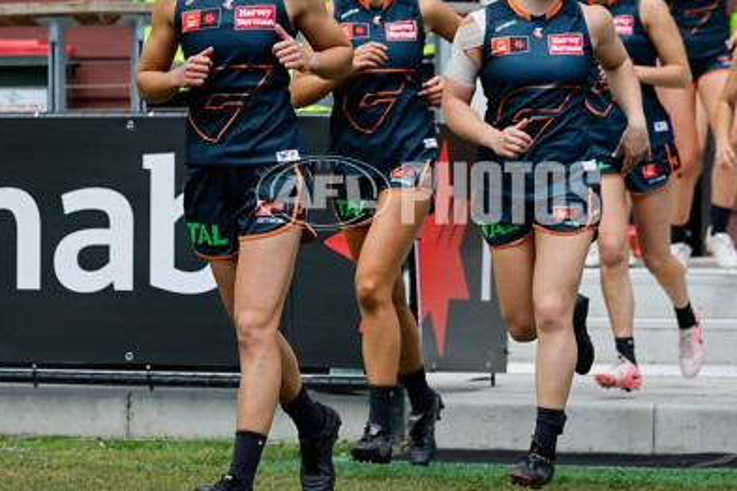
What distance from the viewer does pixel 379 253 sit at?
49.9 feet

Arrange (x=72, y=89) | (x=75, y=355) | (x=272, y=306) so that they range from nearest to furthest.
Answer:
(x=272, y=306) → (x=75, y=355) → (x=72, y=89)

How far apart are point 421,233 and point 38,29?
9.64 m

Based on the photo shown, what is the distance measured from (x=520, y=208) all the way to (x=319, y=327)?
351 cm

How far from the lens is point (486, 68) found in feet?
48.2

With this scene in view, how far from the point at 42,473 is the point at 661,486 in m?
2.58

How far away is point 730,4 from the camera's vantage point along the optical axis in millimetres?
26779

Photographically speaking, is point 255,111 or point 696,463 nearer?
point 255,111

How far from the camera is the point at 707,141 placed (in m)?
26.6

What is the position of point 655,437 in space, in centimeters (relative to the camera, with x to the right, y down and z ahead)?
(132, 89, 1682)

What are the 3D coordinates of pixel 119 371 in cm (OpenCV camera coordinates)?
(-123, 62, 1807)

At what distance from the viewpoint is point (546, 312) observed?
14238 millimetres

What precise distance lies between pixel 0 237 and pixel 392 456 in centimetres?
297

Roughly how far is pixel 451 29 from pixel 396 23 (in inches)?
19.6

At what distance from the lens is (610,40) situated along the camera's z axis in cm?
1476

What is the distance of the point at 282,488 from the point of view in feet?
48.3

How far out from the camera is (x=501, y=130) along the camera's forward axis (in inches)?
577

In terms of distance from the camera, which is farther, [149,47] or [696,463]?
[696,463]

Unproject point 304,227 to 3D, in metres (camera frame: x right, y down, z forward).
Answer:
(-0.23, -0.06, 12.99)

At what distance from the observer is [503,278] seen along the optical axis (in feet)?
48.8

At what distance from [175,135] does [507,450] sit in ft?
7.68

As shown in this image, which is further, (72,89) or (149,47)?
(72,89)

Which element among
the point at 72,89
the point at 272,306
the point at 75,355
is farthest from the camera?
the point at 72,89
